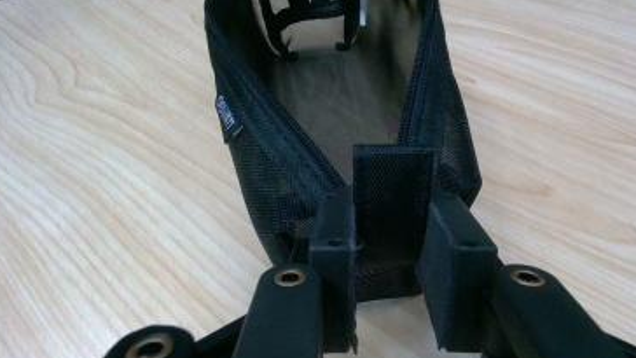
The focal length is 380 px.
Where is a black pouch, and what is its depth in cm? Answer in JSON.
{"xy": [343, 114], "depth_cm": 22.4}
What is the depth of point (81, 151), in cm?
21.8
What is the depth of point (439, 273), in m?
0.083
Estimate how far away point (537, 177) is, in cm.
19.1
